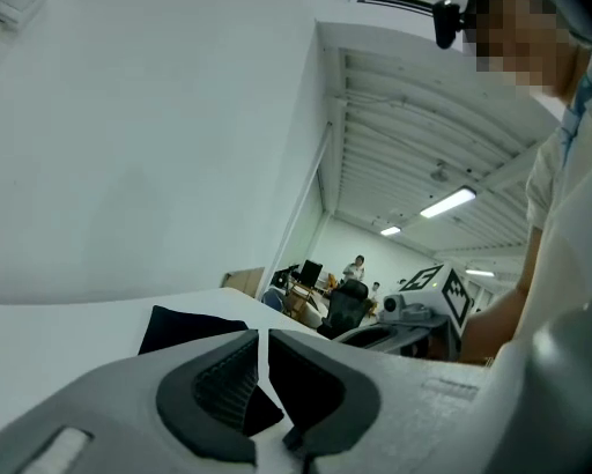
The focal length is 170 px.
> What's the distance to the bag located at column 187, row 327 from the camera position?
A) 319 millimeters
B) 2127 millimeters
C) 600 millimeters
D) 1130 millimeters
A) 319 millimeters
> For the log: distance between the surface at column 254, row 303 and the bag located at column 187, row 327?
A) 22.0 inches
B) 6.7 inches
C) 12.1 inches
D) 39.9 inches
C) 12.1 inches
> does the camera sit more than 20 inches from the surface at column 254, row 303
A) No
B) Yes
B) Yes
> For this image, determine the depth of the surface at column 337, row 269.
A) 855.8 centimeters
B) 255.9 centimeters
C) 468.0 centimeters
C) 468.0 centimeters
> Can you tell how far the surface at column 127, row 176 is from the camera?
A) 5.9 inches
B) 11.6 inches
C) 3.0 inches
B) 11.6 inches
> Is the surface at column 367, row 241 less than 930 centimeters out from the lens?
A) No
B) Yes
B) Yes
